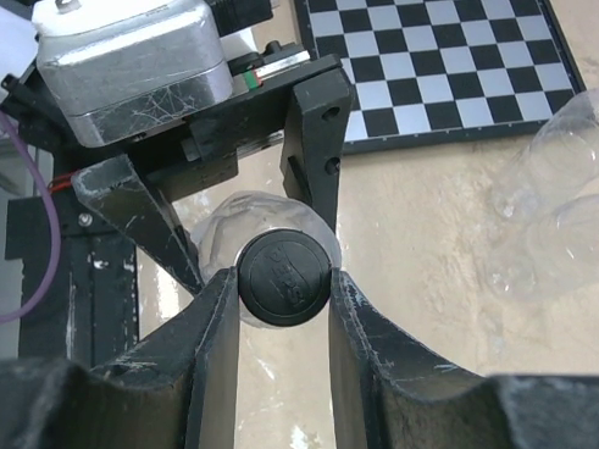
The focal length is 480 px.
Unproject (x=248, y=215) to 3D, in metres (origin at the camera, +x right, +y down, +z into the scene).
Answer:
(-0.020, -0.004, 0.188)

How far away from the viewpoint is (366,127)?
521mm

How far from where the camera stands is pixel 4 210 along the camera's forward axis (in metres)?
0.48

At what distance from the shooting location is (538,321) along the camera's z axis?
0.48m

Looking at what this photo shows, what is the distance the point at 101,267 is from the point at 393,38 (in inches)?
16.29

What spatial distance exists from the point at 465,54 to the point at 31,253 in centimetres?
52.2

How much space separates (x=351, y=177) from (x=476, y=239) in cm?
14.6

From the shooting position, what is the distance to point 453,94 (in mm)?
541

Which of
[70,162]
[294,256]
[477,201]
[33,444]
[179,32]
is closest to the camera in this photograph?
[33,444]

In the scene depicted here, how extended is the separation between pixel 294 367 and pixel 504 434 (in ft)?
1.43

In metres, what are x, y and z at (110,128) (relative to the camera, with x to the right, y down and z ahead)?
(-0.046, -0.023, 0.115)

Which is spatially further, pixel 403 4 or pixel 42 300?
pixel 403 4

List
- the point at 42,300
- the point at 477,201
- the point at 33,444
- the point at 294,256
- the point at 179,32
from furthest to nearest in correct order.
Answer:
the point at 477,201, the point at 42,300, the point at 294,256, the point at 179,32, the point at 33,444

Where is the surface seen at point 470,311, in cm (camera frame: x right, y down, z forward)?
(17.0, 8.7, 48.0)

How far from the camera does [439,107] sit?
53.4 centimetres

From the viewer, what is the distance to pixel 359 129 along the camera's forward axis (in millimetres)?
520

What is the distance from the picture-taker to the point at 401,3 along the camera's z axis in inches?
22.96

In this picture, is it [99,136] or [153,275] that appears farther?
[153,275]

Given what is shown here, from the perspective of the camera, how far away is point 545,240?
0.37 m

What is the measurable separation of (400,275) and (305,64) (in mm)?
350

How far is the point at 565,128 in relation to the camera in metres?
0.38

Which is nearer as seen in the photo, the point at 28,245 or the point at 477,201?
the point at 28,245

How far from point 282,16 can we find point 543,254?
0.41m
